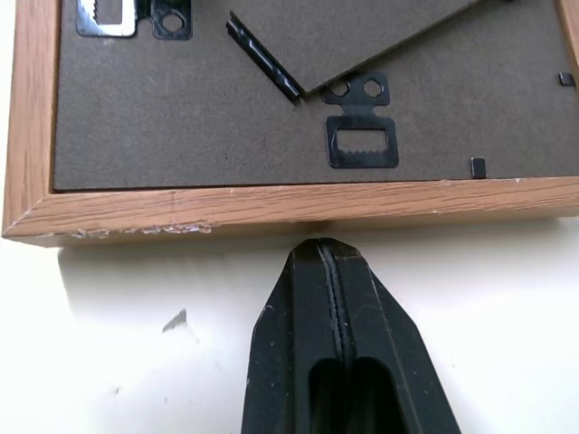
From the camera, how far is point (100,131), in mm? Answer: 84
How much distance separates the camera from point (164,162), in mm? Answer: 84
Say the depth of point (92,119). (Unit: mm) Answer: 84
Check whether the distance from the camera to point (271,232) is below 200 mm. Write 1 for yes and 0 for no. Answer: 1
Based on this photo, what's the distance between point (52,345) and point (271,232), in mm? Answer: 64
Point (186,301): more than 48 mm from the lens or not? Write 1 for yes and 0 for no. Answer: 1
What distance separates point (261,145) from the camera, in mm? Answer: 90
